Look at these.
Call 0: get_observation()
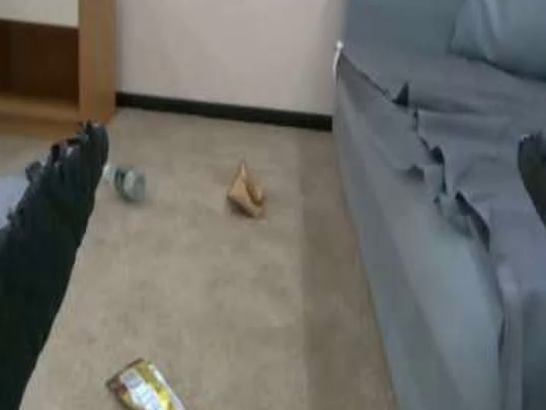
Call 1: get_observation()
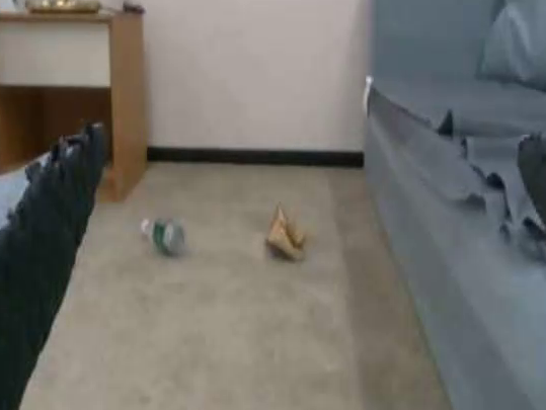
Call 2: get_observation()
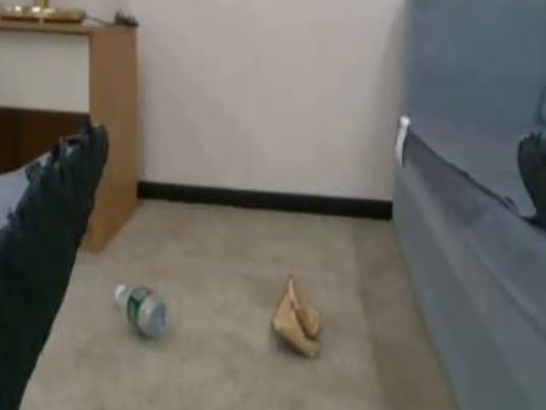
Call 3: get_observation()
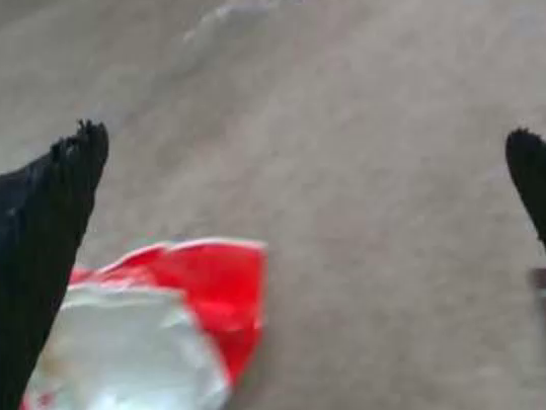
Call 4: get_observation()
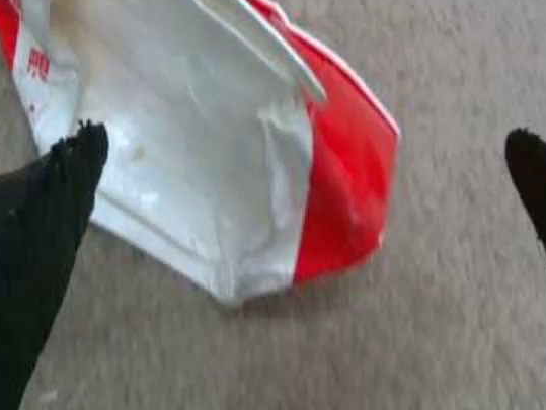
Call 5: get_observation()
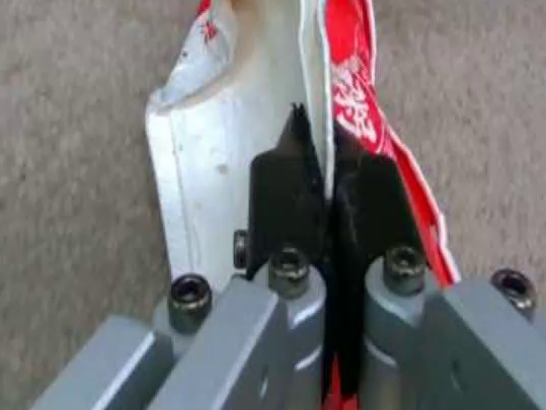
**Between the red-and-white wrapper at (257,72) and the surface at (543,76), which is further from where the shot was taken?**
the surface at (543,76)

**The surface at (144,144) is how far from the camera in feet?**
around 0.6 feet

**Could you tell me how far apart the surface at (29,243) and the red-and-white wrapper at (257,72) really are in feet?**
around 0.3 feet

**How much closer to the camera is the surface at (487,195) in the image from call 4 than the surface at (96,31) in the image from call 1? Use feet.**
4.0 feet

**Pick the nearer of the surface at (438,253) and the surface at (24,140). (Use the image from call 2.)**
the surface at (438,253)

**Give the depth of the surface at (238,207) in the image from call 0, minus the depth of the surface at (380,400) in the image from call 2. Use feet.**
1.4 feet

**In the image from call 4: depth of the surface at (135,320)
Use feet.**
around 0.5 feet

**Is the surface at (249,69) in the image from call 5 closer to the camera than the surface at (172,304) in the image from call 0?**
yes

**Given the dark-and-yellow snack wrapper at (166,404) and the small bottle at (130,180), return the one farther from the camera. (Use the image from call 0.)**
the small bottle

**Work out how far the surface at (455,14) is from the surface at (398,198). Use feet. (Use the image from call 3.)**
around 0.7 feet

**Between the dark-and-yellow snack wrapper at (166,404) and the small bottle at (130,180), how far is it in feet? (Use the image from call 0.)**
around 2.0 feet

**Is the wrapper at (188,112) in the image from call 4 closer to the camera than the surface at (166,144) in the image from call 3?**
yes

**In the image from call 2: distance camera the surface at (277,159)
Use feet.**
around 5.3 feet

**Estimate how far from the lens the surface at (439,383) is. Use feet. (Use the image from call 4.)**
around 0.6 feet

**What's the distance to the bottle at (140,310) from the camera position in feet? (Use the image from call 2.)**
around 3.2 feet

